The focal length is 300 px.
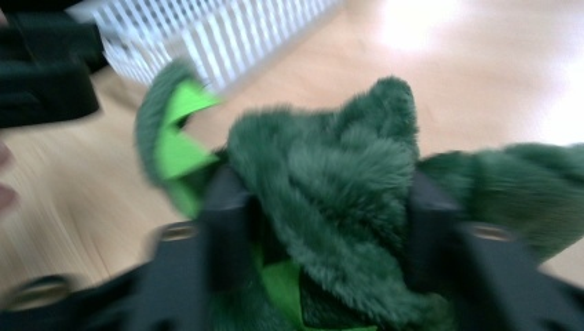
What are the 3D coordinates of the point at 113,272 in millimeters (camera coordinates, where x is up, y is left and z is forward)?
(-69, 114, 191)

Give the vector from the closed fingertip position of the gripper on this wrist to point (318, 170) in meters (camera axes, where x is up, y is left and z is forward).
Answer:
(0.005, 0.001, -0.030)

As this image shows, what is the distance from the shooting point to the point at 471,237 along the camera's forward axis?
0.07m

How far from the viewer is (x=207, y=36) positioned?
0.892 ft

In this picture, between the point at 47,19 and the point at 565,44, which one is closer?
the point at 47,19

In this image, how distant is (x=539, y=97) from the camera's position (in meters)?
0.22

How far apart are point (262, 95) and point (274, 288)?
229 mm

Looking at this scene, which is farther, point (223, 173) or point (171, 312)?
point (223, 173)

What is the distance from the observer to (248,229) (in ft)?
0.26

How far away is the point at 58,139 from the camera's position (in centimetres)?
31.6

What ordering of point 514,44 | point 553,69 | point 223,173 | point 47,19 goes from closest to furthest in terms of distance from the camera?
point 223,173, point 47,19, point 553,69, point 514,44

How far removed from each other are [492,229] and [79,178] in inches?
12.03

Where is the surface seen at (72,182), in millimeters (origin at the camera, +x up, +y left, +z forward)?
(-15, 193, 262)

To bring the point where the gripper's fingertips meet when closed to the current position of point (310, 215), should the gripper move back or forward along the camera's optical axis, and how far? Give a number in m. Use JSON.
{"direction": "back", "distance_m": 0.032}

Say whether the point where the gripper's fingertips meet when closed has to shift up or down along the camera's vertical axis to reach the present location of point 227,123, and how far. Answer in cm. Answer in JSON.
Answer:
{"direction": "up", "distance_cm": 4.4}

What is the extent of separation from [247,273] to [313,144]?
4.1 cm

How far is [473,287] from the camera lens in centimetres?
6.1

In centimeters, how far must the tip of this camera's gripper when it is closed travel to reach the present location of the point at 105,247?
17.4

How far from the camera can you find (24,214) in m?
0.25

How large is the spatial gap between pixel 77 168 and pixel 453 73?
345 mm

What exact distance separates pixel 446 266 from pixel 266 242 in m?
0.05

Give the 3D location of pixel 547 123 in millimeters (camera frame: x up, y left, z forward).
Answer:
(28, -171, 199)

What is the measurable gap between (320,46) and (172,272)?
0.32 m

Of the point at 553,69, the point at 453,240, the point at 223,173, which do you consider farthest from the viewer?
the point at 553,69

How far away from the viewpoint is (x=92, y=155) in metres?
0.28

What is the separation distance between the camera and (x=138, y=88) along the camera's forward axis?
356 millimetres
